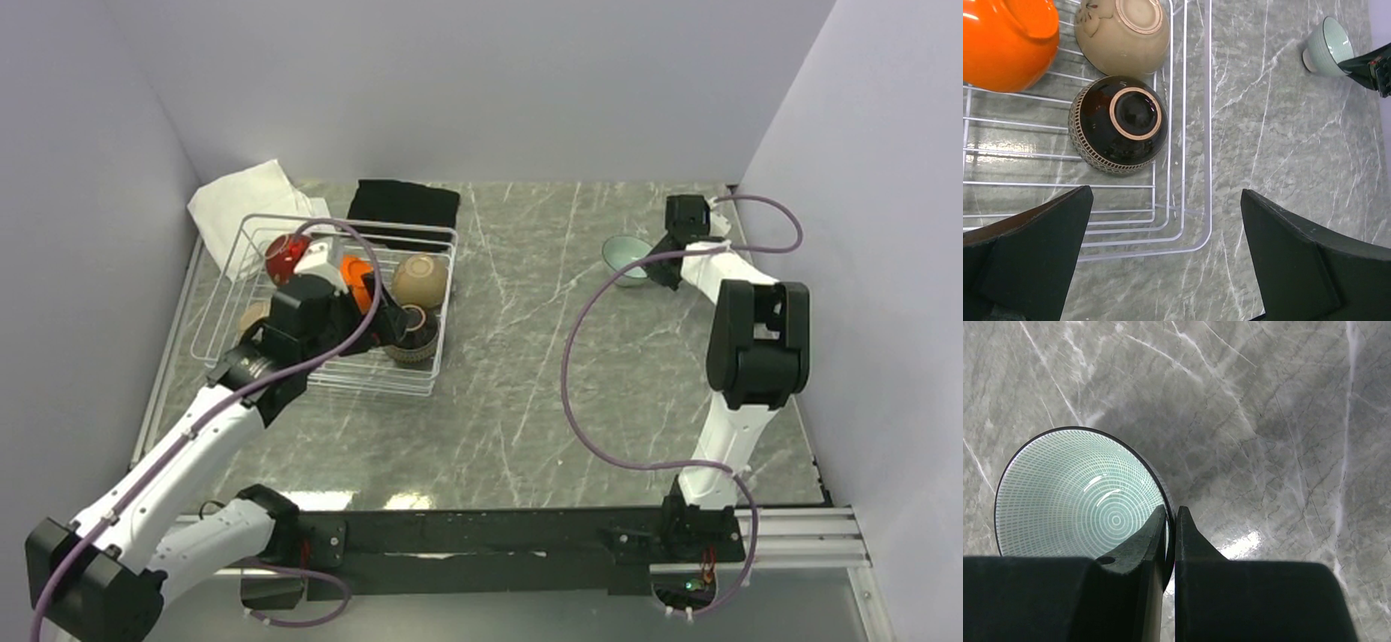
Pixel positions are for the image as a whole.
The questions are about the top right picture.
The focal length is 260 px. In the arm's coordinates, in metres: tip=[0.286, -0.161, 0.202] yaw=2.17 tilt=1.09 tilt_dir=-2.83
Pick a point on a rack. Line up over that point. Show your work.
Rack: pixel (1207, 134)
Where the gripper would land: (1095, 194)
Offset right in the image ≈ 0.080 m
Offset up in the image ≈ 0.060 m
Image right, in the arm's axes = (cos(yaw), sin(yaw)) = (cos(2.17), sin(2.17)) = (-0.564, 0.826)
Image up, in the arm's axes = (-sin(yaw), cos(yaw)) = (-0.826, -0.564)
Move = offset right · image right + offset up · image up = 0.080 · (-0.564, 0.826) + 0.060 · (-0.826, -0.564) = (-0.095, 0.032) m
New position = tip + move = (0.286, -0.161) + (-0.095, 0.032) = (0.191, -0.129) m
Distance to move = √((-0.095)² + 0.032²) = 0.100 m
Lined up to begin with (within 0.02 m)? 0.100 ≥ 0.02, so no
